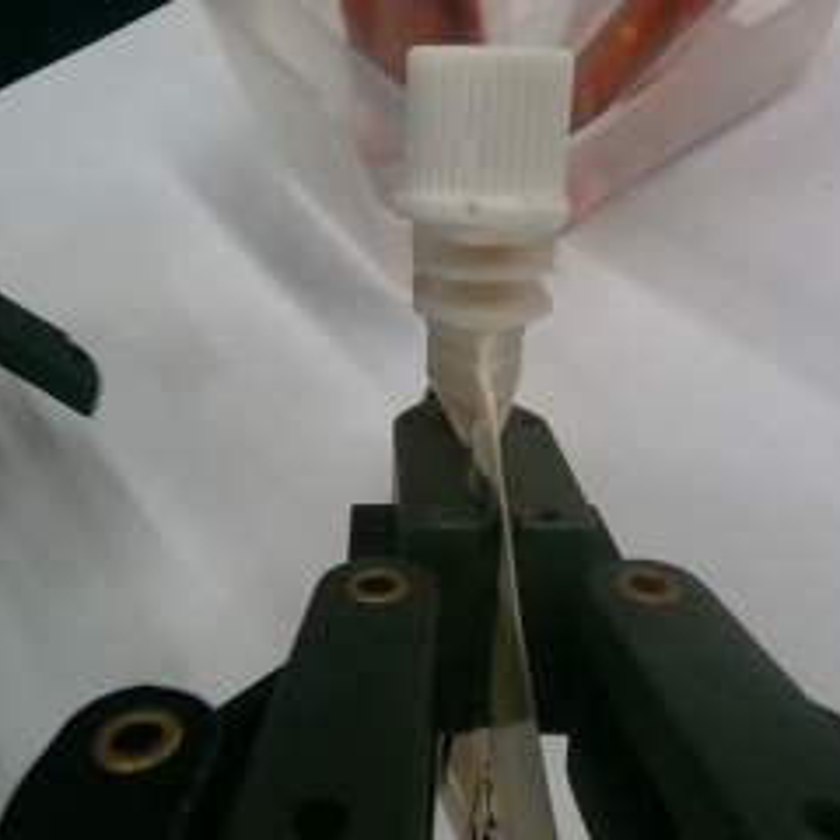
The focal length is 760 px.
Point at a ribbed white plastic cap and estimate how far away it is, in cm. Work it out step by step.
Location: (488, 92)
Opposite edges: (479, 243), (489, 47)
Size in pixels = √((489 - 479)² + (243 - 47)²) = 196 px
Real size ≈ 2.2 cm
Depth = focal length · real size / size in pixels = 760 · 2.2 / 196 = 8.5 cm
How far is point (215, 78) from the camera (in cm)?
39.5
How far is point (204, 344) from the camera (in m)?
0.298
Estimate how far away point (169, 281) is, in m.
0.320
